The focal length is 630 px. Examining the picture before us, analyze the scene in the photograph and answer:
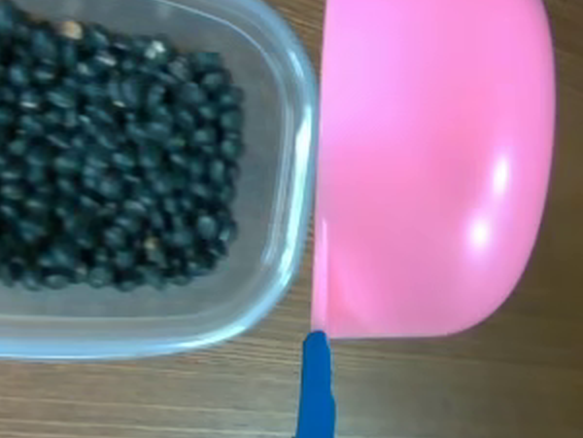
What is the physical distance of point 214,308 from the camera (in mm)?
212

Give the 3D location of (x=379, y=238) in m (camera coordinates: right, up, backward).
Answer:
(0.014, -0.003, -0.099)

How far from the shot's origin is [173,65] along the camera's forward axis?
228 millimetres

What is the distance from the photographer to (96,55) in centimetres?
22.1

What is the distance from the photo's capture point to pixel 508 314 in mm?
346

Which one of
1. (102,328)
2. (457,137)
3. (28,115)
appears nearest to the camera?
(457,137)

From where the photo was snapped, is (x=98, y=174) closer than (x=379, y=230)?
No

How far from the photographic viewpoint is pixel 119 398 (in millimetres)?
270

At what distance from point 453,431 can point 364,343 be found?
0.081 metres

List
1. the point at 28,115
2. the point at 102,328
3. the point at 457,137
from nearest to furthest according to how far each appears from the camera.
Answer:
the point at 457,137 → the point at 102,328 → the point at 28,115

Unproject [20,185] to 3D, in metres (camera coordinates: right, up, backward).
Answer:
(-0.094, 0.011, -0.223)

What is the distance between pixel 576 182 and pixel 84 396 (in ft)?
0.924

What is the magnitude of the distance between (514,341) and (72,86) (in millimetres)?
264

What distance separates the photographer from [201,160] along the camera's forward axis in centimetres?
23.7

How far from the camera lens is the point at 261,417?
0.295 metres

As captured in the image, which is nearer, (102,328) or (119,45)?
(102,328)

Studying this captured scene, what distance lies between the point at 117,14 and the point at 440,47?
0.143 metres

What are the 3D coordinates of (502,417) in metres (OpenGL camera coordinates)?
(0.121, -0.114, -0.351)

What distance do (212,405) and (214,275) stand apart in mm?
84

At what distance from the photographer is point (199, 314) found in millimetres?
210

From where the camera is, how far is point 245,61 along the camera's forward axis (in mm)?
219

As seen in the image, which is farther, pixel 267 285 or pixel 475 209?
pixel 267 285

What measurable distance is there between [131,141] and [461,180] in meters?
0.161
